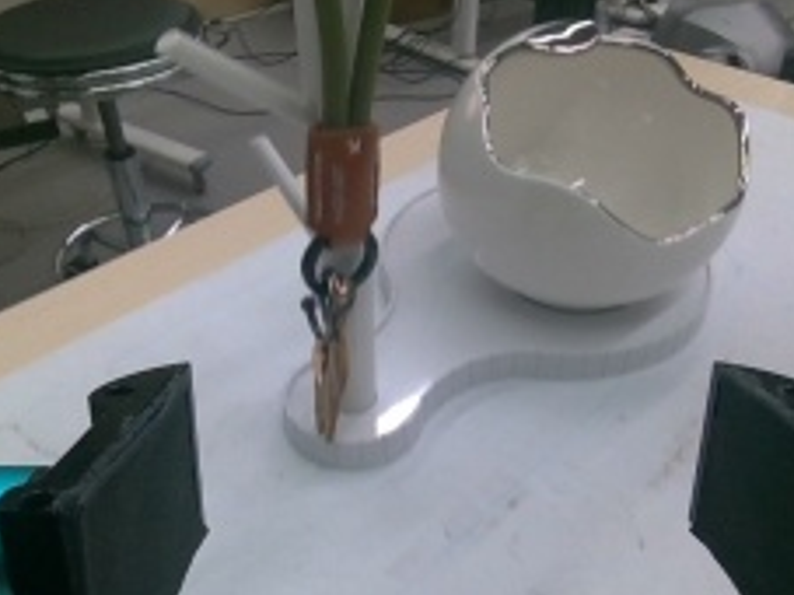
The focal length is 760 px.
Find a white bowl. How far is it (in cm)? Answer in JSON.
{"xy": [596, 152], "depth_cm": 37.6}
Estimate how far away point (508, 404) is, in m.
0.332
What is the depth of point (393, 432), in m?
0.304
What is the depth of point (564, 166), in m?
0.381
